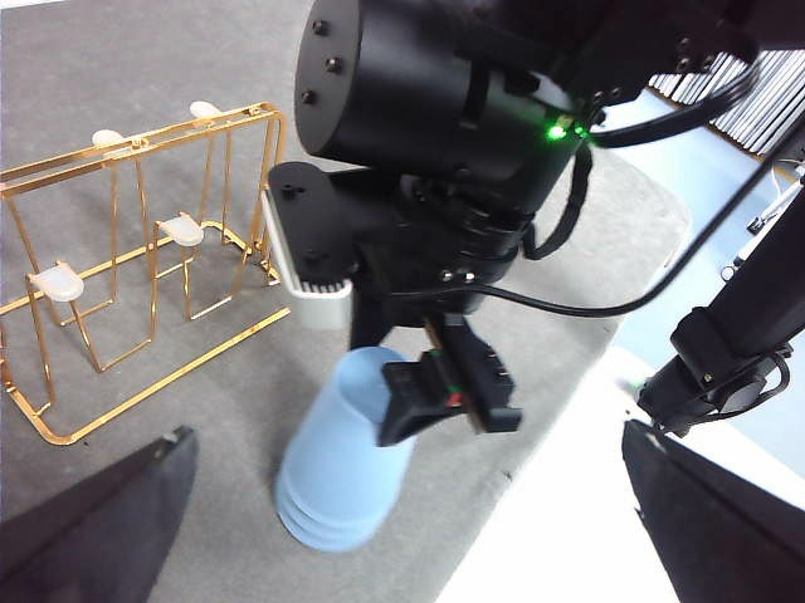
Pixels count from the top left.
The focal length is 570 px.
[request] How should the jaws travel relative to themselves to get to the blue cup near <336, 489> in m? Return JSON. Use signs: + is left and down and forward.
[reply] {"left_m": 0.048, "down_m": 0.161, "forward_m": 0.185}
